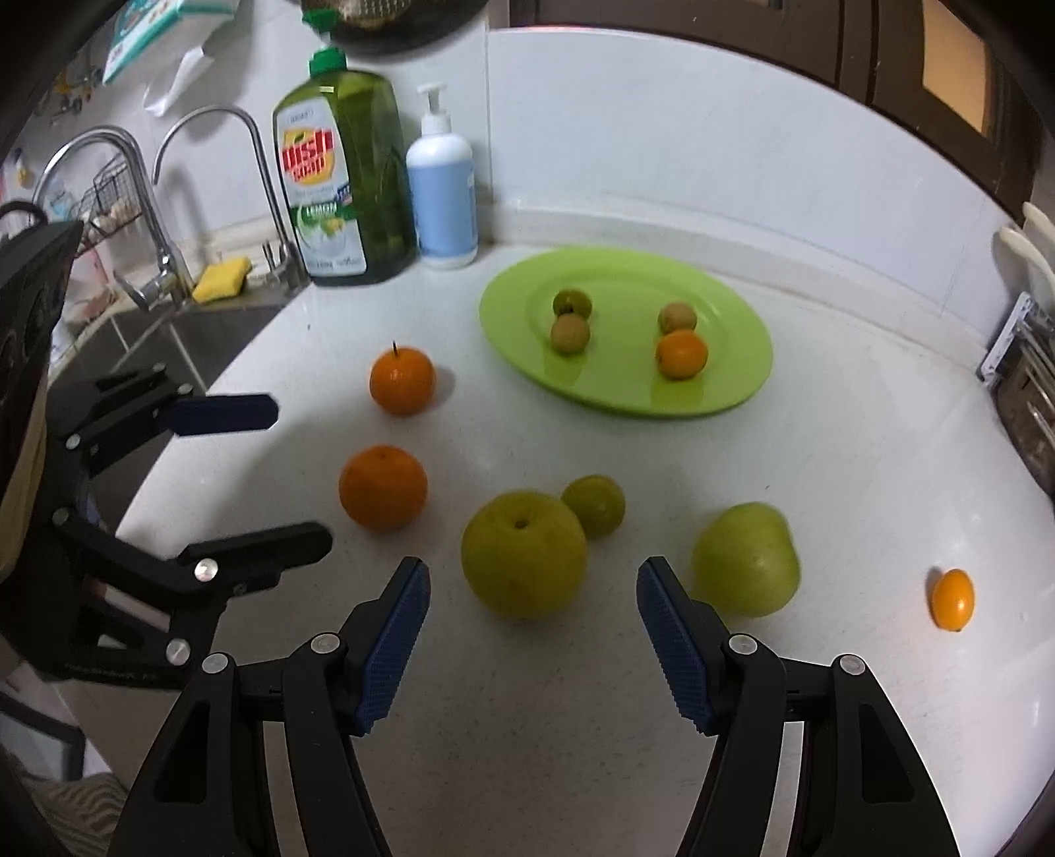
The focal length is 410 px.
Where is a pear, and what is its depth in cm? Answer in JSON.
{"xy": [523, 554], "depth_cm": 13.6}
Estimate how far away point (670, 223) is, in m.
0.35
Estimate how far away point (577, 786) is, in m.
0.12
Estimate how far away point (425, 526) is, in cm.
19.2
